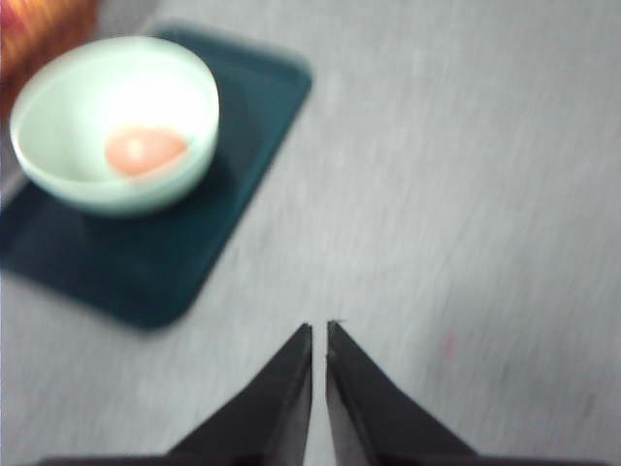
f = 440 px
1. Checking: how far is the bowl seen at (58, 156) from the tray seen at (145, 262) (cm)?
9.6 cm
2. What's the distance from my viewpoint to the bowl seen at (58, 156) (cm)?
31.1 cm
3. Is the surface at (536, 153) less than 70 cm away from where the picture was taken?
yes
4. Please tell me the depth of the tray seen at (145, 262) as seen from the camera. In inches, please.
12.2 in
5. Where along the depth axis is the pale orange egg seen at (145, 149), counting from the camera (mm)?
325 mm
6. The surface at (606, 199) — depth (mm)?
356 mm
